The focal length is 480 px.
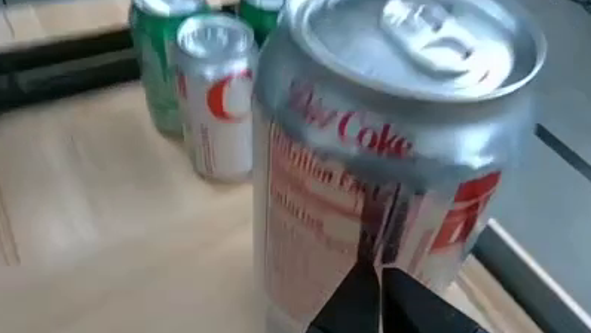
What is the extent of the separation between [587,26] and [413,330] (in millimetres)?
2967

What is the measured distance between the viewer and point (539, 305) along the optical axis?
34.3 centimetres

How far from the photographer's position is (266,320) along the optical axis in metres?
0.34

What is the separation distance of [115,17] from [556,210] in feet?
4.89

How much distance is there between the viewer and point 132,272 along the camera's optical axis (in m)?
0.36

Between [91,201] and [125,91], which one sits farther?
[125,91]

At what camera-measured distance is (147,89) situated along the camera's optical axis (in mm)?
430

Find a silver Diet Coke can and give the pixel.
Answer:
(383, 141)

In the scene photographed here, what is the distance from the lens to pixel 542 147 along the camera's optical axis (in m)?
1.77

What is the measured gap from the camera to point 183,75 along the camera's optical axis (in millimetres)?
362

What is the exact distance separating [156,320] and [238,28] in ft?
0.72

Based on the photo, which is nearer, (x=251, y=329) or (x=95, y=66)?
(x=251, y=329)

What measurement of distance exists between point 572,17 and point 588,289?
5.907 ft

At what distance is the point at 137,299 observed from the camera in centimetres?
34.7

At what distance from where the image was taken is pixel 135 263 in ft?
1.20

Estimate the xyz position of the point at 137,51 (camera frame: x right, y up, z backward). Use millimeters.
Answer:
(-126, 92, -408)

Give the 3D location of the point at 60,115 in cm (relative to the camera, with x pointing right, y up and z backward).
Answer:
(-21.7, 4.7, -47.5)

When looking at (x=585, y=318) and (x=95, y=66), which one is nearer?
(x=585, y=318)
